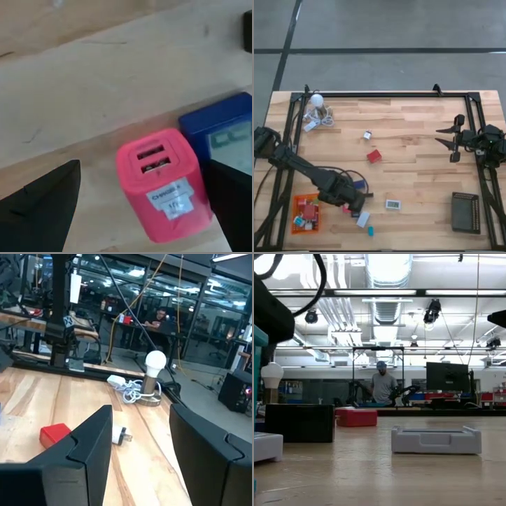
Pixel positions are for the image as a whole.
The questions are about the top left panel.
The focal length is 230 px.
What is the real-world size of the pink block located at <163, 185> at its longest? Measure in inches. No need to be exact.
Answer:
2 inches.
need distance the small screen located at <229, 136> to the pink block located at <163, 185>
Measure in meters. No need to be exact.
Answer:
0.04 meters.
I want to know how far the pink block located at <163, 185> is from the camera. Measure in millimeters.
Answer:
83 millimeters.
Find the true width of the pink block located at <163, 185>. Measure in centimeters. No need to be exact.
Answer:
3 centimeters.
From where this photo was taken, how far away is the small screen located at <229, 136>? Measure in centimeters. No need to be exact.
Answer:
10 centimeters.
